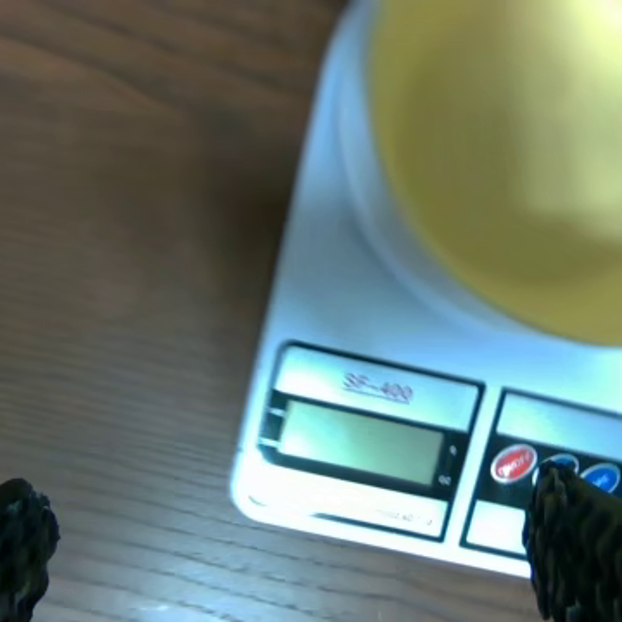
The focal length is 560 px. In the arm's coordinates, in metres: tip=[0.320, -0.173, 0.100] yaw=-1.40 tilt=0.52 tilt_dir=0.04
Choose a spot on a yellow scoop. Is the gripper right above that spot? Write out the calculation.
Yellow scoop: pixel (605, 130)
Where the gripper would land: (266, 432)
Offset right in the image ≈ 0.100 m
Offset up in the image ≈ 0.094 m
Image right, in the arm's axes = (cos(yaw), sin(yaw)) = (cos(-1.40), sin(-1.40)) = (0.170, -0.985)
Image up, in the arm's axes = (-sin(yaw), cos(yaw)) = (0.985, 0.170)
Move = offset right × image right + offset up × image up = 0.100 × (0.170, -0.985) + 0.094 × (0.985, 0.170) = (0.110, -0.083) m
Goal = tip + move = (0.320, -0.173) + (0.110, -0.083) = (0.430, -0.256) m
Distance to move = √(0.110² + (-0.083)²) = 0.138 m
Lined up (within 0.02 m)? 0.138 ≥ 0.02, so no
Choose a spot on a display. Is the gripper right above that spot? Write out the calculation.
Display: pixel (337, 437)
Where the gripper would land: (266, 432)
Offset right in the image ≈ 0.023 m
Offset up in the image ≈ -0.001 m
Image right, in the arm's axes = (cos(yaw), sin(yaw)) = (cos(-1.40), sin(-1.40)) = (0.170, -0.985)
Image up, in the arm's axes = (-sin(yaw), cos(yaw)) = (0.985, 0.170)
Move = offset right × image right + offset up × image up = 0.023 × (0.170, -0.985) + (-0.001) × (0.985, 0.170) = (0.003, -0.023) m
Goal = tip + move = (0.320, -0.173) + (0.003, -0.023) = (0.323, -0.196) m
Distance to move = √(0.003² + (-0.023)²) = 0.023 m
Lined up (within 0.02 m)? 0.023 ≥ 0.02, so no
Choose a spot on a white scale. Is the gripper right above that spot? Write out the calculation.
White scale: pixel (417, 399)
Where the gripper would land: (266, 432)
Offset right in the image ≈ 0.049 m
Offset up in the image ≈ 0.011 m
Image right, in the arm's axes = (cos(yaw), sin(yaw)) = (cos(-1.40), sin(-1.40)) = (0.170, -0.985)
Image up, in the arm's axes = (-sin(yaw), cos(yaw)) = (0.985, 0.170)
Move = offset right × image right + offset up × image up = 0.049 × (0.170, -0.985) + 0.011 × (0.985, 0.170) = (0.019, -0.046) m
Goal = tip + move = (0.320, -0.173) + (0.019, -0.046) = (0.339, -0.219) m
Distance to move = √(0.019² + (-0.046)²) = 0.050 m
Lined up (within 0.02 m)? 0.050 ≥ 0.02, so no
